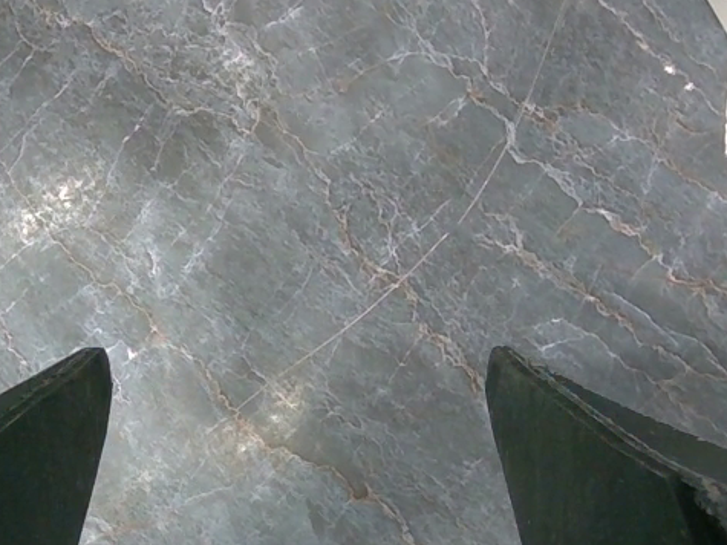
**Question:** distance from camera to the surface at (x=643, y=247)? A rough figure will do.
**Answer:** I'd say 0.19 meters.

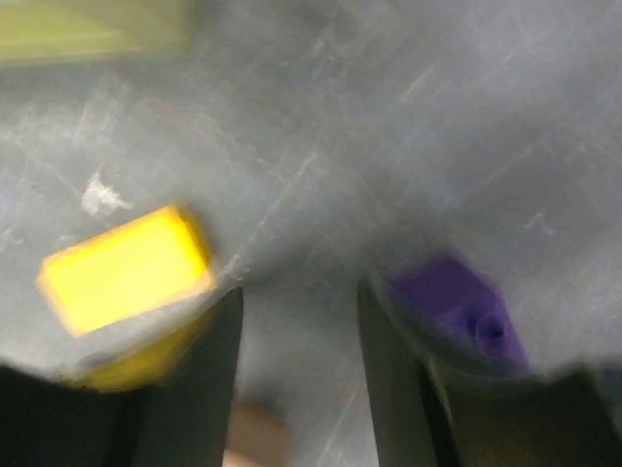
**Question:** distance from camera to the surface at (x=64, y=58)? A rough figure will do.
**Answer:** I'd say 0.13 meters.

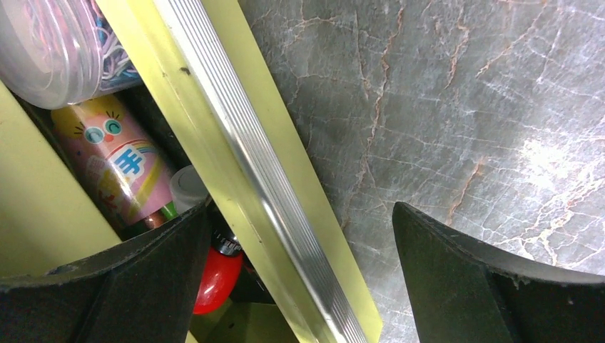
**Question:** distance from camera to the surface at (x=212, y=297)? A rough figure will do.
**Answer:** I'd say 0.17 meters.

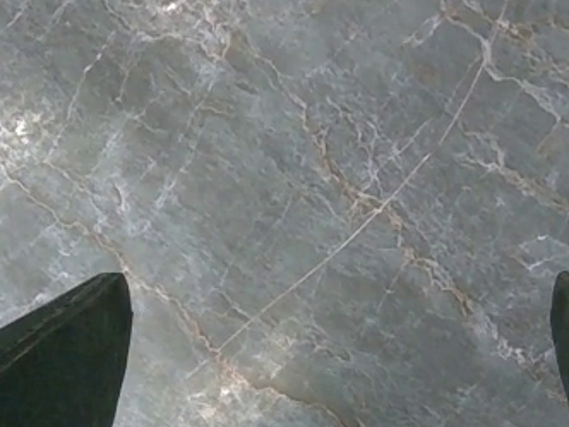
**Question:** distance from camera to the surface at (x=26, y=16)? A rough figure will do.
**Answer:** I'd say 0.22 meters.

